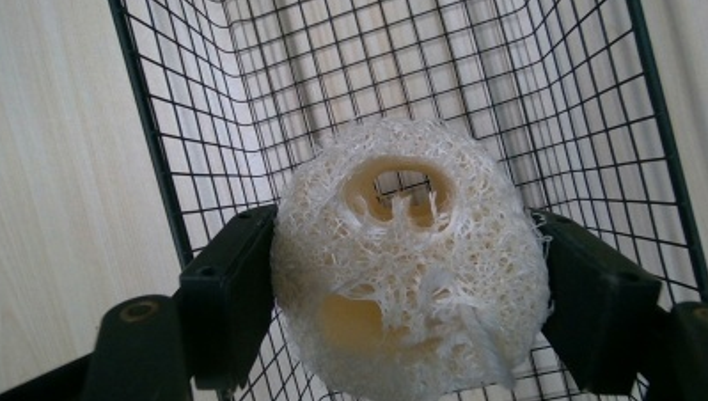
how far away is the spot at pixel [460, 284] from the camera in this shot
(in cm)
7.7 cm.
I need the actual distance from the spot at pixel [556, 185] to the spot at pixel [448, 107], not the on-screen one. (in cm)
6.3 cm.
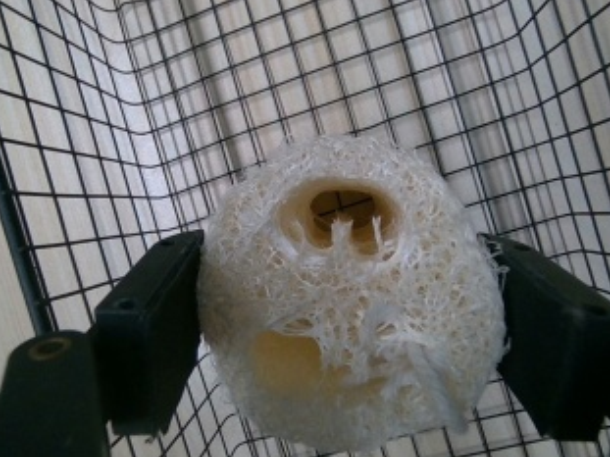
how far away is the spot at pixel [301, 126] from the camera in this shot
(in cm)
16.4 cm.
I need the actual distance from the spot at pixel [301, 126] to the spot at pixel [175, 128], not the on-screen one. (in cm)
5.1 cm.
